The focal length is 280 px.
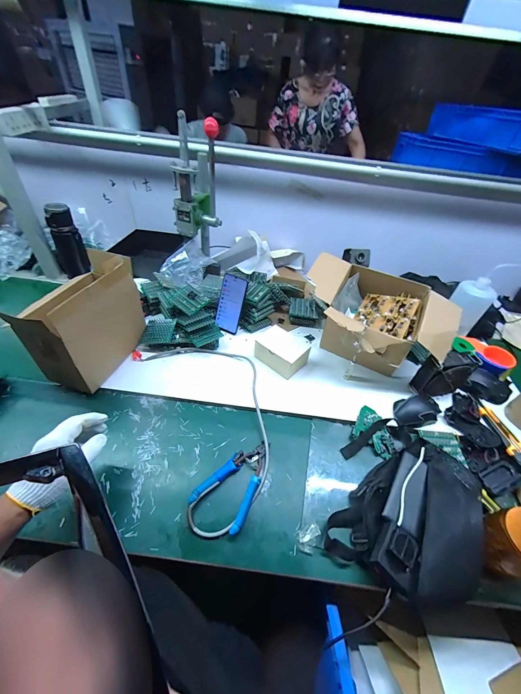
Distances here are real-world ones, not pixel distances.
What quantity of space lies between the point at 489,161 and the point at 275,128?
1120 millimetres

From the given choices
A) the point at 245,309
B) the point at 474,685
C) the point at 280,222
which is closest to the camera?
the point at 474,685

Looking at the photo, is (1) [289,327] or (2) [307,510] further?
(1) [289,327]

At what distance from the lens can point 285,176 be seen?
0.97m

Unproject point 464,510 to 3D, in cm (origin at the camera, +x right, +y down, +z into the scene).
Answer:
(36.1, 28.9, 50.3)

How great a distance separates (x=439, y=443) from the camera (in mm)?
633

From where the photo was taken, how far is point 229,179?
3.045 ft

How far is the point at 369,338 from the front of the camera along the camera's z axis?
655mm

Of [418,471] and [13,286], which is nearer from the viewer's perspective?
[418,471]

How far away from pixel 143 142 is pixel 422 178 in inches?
35.89

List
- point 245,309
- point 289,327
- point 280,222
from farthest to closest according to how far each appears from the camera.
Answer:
1. point 280,222
2. point 289,327
3. point 245,309

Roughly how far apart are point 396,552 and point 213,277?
760 mm

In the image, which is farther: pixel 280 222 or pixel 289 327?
pixel 280 222

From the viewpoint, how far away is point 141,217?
1063 mm

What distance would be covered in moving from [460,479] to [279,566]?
38.6 cm

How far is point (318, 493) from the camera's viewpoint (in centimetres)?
55.5

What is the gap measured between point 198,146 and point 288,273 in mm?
516

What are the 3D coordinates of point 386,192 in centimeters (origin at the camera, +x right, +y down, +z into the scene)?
(45.5, -55.6, 102.4)

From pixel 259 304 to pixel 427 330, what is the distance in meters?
0.42

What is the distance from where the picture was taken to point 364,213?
1091 mm

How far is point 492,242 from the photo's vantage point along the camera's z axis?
103.9 cm

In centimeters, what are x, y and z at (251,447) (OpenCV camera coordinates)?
(-1.8, 20.9, 59.6)

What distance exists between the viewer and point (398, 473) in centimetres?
56.2
